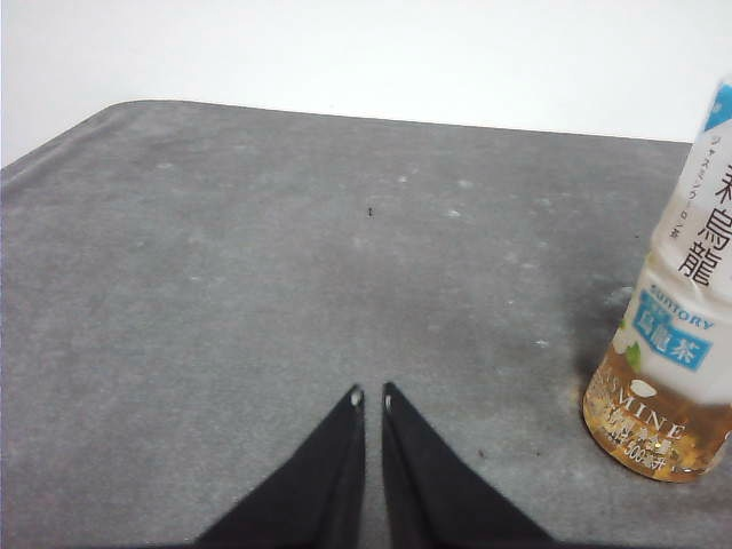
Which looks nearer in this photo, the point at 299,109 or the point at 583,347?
the point at 583,347

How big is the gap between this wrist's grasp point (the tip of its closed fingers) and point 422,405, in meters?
0.160

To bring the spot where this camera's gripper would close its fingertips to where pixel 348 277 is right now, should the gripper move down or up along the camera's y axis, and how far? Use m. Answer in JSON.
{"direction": "up", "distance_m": 0.028}

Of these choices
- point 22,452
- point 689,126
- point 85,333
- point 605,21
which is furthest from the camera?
point 689,126

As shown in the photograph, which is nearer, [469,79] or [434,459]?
[434,459]

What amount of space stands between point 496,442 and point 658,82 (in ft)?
1.931

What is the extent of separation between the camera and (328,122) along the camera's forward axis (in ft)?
2.178

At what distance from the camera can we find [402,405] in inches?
4.25

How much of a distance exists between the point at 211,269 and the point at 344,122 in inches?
14.26

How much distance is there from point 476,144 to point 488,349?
37.8cm

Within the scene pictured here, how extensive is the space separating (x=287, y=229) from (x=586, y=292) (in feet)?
0.771

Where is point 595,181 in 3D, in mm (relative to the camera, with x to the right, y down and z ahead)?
(235, -100, 556)

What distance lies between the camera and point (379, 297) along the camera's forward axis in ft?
1.162

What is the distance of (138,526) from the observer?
21.2 cm

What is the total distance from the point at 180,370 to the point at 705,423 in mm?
253

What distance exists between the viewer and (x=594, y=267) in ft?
1.338

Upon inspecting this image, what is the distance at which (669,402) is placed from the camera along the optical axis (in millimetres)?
216

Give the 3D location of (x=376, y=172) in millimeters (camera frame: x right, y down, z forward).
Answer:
(2, -107, 538)

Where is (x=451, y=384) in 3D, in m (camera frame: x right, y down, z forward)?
(0.043, 0.061, 0.290)

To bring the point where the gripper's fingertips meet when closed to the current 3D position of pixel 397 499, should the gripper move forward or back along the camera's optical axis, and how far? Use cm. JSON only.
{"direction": "back", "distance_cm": 2.5}

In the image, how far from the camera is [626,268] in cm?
40.9

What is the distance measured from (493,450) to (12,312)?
0.293 metres

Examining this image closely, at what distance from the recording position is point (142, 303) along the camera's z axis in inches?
13.11

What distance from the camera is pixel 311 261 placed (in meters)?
0.388

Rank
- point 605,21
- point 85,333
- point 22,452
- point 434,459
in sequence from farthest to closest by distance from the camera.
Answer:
1. point 605,21
2. point 85,333
3. point 22,452
4. point 434,459

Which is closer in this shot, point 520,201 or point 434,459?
point 434,459

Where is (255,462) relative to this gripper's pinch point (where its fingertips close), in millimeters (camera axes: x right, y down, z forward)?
(-56, 57, 118)
